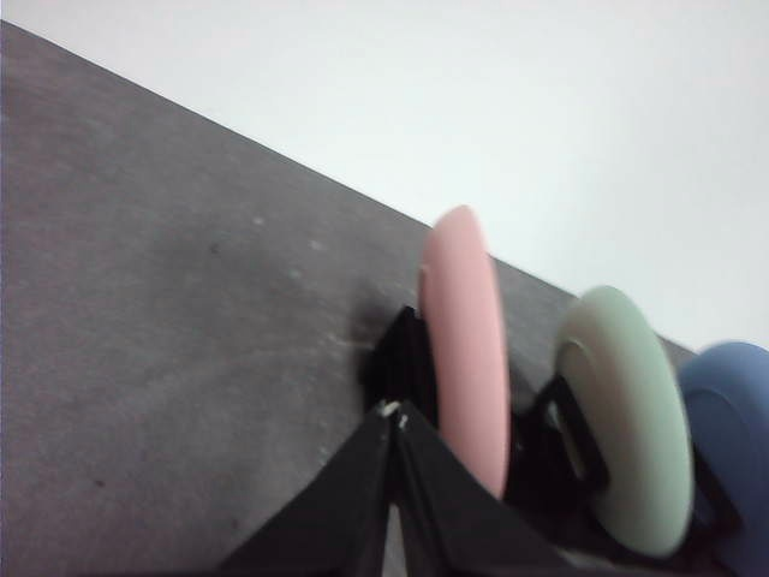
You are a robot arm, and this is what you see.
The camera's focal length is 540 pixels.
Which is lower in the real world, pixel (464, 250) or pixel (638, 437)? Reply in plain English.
It's pixel (638, 437).
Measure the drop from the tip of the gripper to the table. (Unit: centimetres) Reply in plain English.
I'd estimate 20.1 centimetres.
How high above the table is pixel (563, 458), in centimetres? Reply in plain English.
Its height is 3.9 centimetres.
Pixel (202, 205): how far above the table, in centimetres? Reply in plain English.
It's 0.0 centimetres up.
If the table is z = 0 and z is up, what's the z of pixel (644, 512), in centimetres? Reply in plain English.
It's 9.0 centimetres up.
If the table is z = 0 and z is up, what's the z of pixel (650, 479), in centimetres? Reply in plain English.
Its height is 11.3 centimetres.
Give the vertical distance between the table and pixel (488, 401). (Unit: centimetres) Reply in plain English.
Its height is 12.7 centimetres.
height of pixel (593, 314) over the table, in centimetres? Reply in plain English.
It's 15.4 centimetres up.
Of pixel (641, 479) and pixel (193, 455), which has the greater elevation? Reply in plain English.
Pixel (641, 479) is higher.
